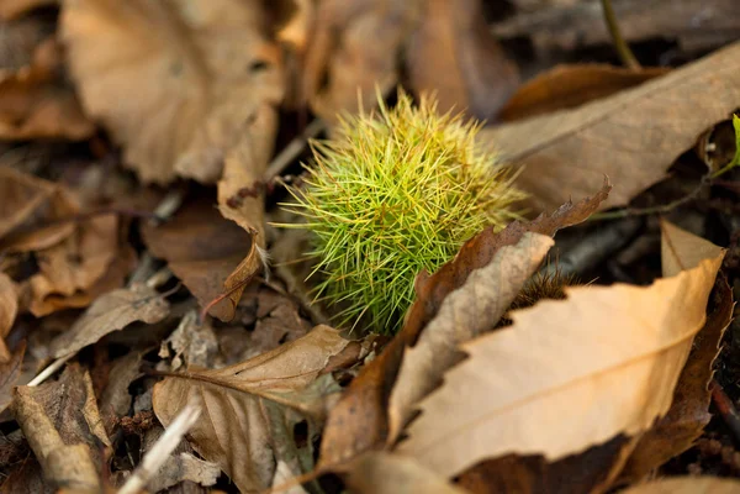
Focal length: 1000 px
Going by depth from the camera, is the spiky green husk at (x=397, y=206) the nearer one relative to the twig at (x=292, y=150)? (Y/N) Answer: Y
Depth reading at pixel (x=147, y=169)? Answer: 310 millimetres
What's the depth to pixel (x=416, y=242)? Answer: 241 millimetres
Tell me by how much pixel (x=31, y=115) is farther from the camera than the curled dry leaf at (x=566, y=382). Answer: 124 millimetres
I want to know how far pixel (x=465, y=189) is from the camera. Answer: 247 millimetres
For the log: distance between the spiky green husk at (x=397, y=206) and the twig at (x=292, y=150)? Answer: 77 millimetres
